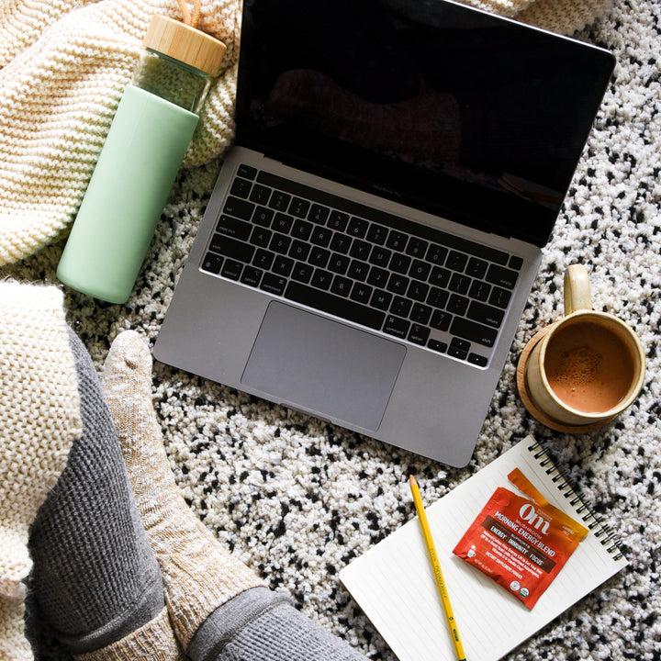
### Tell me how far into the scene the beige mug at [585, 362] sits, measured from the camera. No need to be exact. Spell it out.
Ninety-nine centimetres

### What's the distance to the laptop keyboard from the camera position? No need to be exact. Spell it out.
One hundred centimetres

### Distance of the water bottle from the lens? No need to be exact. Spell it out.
Ninety-eight centimetres

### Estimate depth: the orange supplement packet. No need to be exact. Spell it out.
One hundred centimetres

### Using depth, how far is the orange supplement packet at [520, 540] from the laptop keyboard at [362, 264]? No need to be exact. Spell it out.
Twenty-eight centimetres

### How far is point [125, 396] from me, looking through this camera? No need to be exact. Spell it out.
One hundred one centimetres

